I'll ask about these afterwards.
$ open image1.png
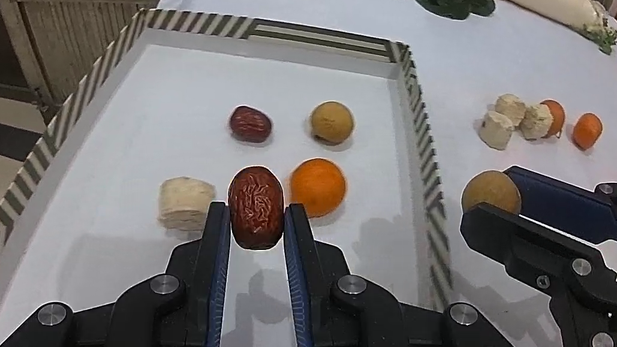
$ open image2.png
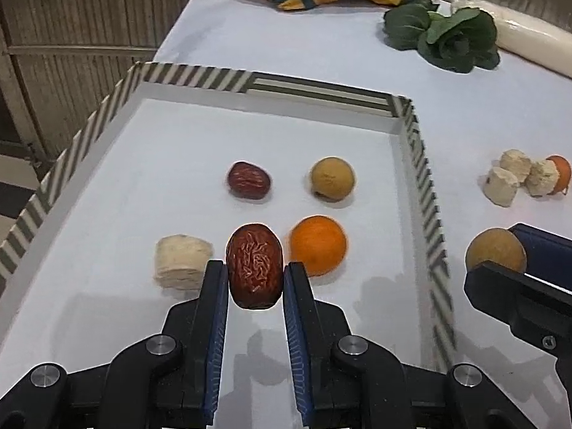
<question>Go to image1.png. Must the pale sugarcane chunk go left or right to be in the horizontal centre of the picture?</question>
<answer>Right</answer>
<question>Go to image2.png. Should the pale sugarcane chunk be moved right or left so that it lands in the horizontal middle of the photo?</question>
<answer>Right</answer>
